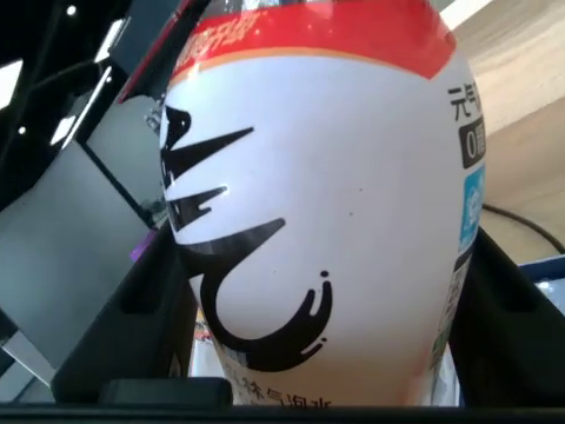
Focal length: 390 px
Query: What's nearer the camera in this picture, the spot at (x=54, y=37) or the spot at (x=306, y=304)?
Result: the spot at (x=306, y=304)
Query: What distance is the spot at (x=483, y=392) from the camera at?
Result: 8.0 cm
Query: Of the spot at (x=148, y=68) and the spot at (x=131, y=313), which has the smaller depth?
Result: the spot at (x=131, y=313)
Query: Going by depth from the camera, is the spot at (x=504, y=189) the nearer one relative to the spot at (x=336, y=134)? (yes/no)
Result: no
Query: Distance from the spot at (x=483, y=392) to the spot at (x=504, y=189)?
Result: 35.1 cm
